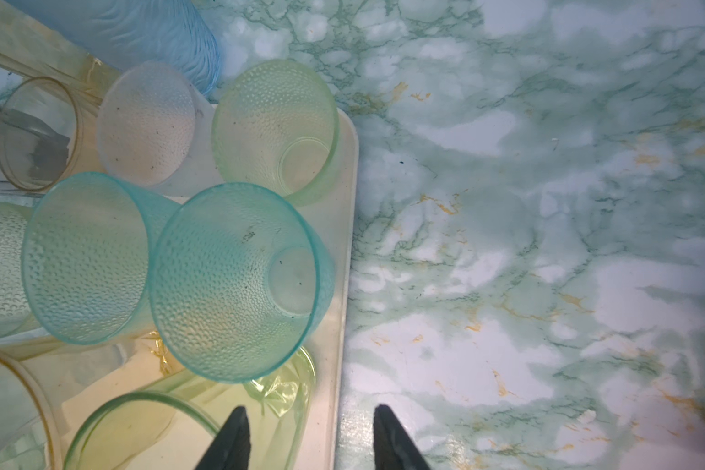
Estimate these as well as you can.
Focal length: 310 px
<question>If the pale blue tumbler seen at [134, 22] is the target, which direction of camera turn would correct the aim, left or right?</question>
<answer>left</answer>
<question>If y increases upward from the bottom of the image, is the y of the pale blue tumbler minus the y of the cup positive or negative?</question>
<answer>positive</answer>
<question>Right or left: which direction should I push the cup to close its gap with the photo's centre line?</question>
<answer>right</answer>
